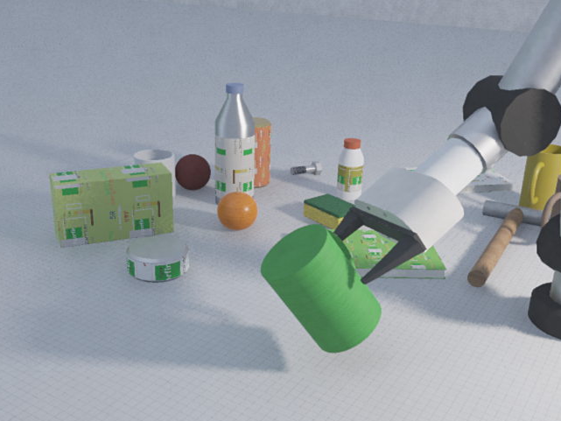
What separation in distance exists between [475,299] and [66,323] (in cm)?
51.8

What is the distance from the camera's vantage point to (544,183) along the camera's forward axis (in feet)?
3.825

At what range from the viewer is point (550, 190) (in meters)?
1.168

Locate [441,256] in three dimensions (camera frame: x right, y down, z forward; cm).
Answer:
(24.0, 6.8, 101.7)

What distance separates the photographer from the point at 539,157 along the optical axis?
115.8cm

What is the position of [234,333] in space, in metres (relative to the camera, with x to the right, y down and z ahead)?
(-0.054, 0.145, 0.794)

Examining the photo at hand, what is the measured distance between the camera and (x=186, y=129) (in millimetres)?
1668

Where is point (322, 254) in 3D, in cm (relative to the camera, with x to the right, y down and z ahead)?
(4.1, 4.3, 66.4)

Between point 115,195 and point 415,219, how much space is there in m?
0.502

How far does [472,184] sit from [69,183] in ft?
2.413

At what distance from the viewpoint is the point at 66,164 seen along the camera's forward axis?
1.375m

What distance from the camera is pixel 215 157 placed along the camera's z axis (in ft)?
3.815

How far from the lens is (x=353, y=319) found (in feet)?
2.263

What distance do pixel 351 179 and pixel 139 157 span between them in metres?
0.381

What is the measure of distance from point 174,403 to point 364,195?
299 millimetres

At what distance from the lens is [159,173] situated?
40.51 inches

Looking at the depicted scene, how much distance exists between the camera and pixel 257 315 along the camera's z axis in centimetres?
83.6
